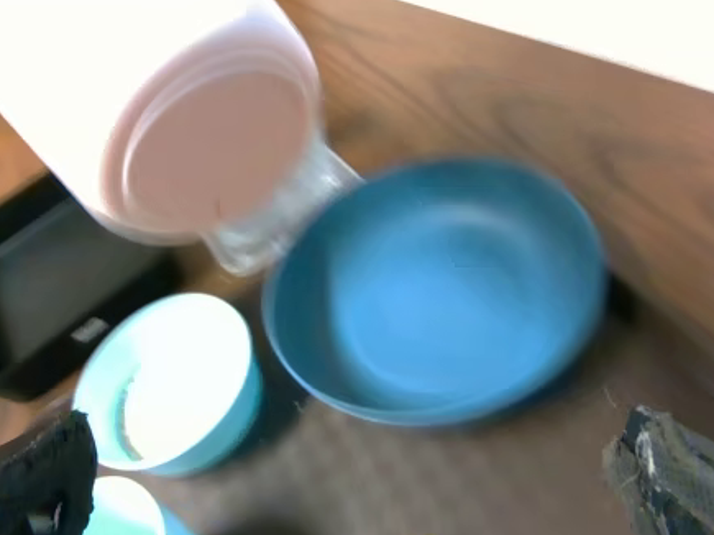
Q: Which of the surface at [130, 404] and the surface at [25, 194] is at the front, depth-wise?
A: the surface at [130, 404]
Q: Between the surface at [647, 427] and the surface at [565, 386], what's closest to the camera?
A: the surface at [647, 427]
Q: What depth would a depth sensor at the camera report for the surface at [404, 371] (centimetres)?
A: 34.2 cm
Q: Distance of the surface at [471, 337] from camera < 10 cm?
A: nope
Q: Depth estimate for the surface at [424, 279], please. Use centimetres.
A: 38.6 cm
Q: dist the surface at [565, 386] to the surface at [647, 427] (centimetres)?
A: 23.6 cm
